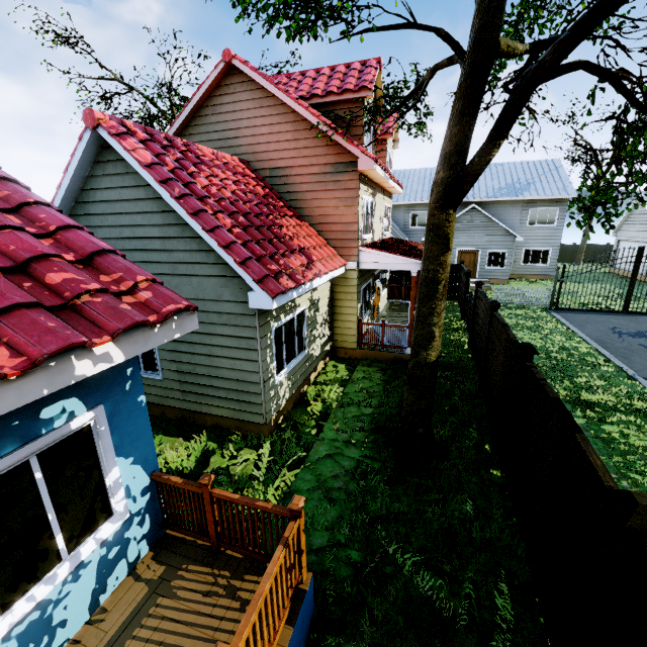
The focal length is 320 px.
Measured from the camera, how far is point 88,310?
2.63m

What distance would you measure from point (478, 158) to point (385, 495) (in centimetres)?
567

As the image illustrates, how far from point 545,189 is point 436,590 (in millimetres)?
29116

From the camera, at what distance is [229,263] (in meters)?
5.96

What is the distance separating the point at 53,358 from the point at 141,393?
5.12ft

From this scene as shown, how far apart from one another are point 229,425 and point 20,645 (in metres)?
4.84

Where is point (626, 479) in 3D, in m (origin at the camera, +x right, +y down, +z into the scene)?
(5.69, 2.94, 6.08)

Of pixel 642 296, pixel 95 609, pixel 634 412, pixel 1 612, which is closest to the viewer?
pixel 1 612

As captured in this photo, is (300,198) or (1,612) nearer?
(1,612)

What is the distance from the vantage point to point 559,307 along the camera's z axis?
18.1 m

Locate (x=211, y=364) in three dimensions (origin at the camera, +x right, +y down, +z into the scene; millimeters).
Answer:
(-2466, 904, 7141)

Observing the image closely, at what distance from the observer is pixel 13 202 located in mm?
3320

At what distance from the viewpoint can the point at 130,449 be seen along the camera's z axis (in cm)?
360

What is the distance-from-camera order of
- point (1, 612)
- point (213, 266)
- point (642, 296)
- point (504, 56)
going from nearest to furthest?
point (1, 612) → point (504, 56) → point (213, 266) → point (642, 296)

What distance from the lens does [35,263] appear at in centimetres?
274

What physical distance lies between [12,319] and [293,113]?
396 inches

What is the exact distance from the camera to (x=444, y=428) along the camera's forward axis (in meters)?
7.49

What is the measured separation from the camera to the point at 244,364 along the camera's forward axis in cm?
687

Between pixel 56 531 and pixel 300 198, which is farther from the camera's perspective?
pixel 300 198

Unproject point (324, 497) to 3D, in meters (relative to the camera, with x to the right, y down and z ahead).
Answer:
(0.01, 3.03, 5.62)

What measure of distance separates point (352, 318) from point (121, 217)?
7097 millimetres

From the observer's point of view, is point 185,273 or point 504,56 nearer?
point 504,56

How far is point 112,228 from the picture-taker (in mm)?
6996
